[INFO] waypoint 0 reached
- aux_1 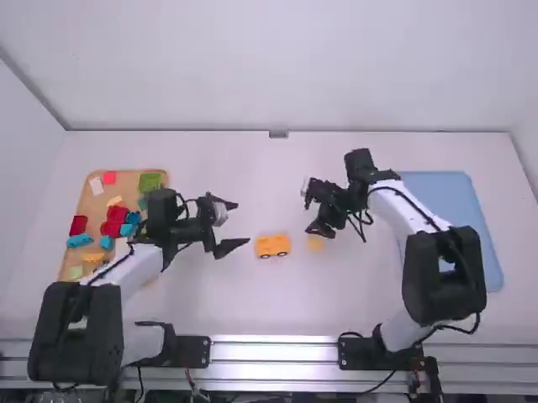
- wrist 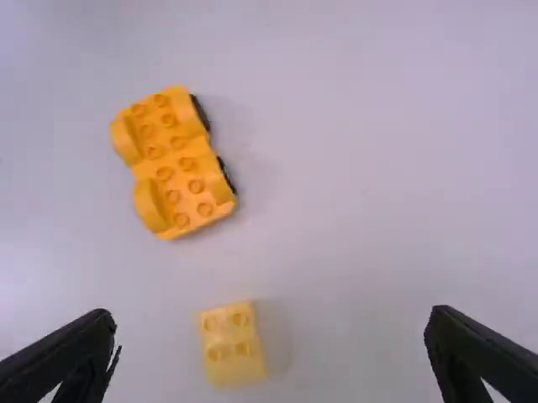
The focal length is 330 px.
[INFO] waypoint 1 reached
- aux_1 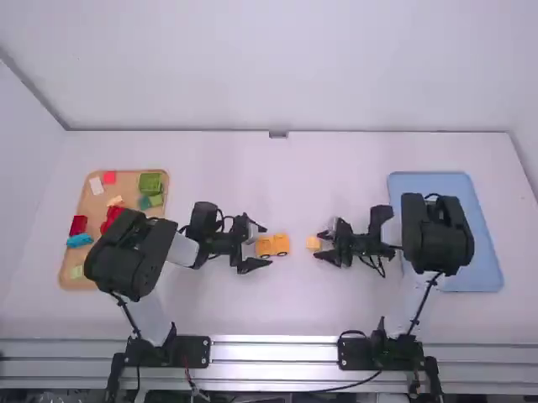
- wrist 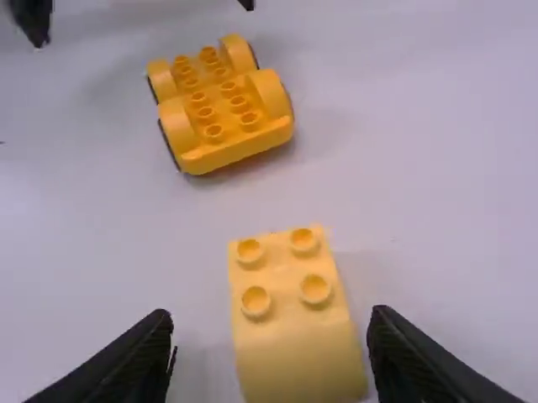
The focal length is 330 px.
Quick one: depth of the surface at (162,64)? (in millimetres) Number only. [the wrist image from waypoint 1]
158
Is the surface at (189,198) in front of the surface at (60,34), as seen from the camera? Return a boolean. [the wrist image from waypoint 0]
true
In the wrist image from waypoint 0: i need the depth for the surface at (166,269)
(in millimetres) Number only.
220
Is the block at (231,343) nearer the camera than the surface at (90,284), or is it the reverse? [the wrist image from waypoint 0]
block at (231,343)
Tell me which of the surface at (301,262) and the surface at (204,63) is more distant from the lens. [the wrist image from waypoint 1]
surface at (204,63)
